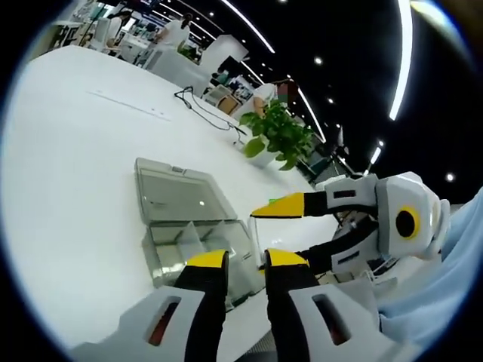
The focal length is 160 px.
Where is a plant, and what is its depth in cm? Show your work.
Location: (287, 139)
Edge pixels: (246, 113), (297, 160)
Apparent span = √((297 - 246)² + (160 - 113)²) = 69 px
Real span ≈ 28.9 cm
Depth = focal length × real span / apparent span = 160 × 28.9 / 69 = 67.0 cm
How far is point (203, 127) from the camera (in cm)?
60.0
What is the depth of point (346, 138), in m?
4.351
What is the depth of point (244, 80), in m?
4.778
